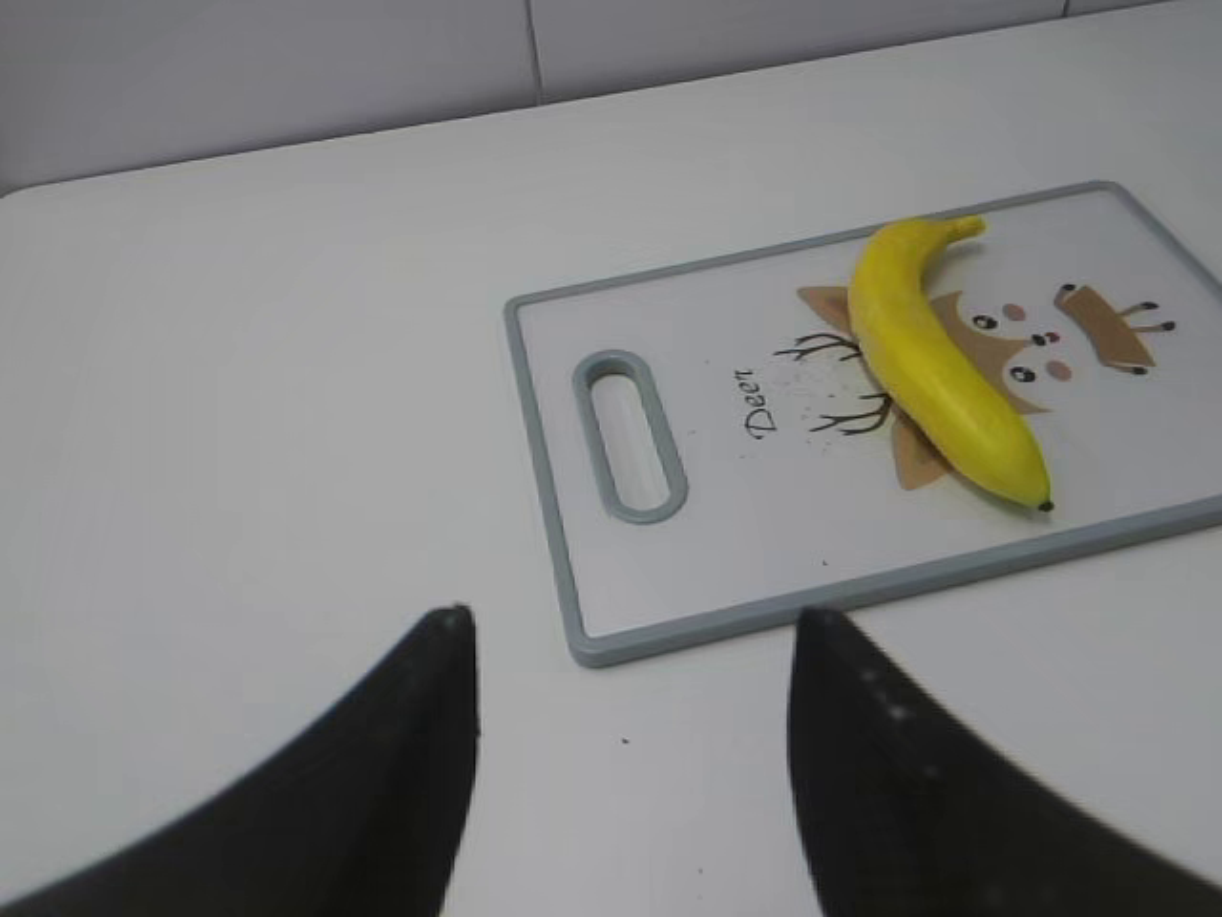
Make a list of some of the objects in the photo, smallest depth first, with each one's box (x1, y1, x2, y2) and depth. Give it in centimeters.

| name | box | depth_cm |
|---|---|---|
| white cutting board | [508, 183, 1222, 665] | 40.8 |
| yellow banana | [850, 216, 1052, 510] | 42.5 |

